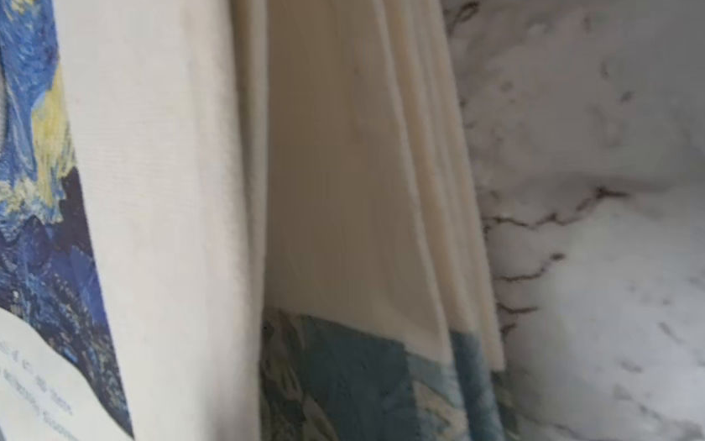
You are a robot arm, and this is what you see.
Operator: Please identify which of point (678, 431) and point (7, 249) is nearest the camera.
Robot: Point (678, 431)
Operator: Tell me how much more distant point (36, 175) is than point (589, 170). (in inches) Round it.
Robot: Approx. 1 inch
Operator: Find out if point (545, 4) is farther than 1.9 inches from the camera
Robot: Yes
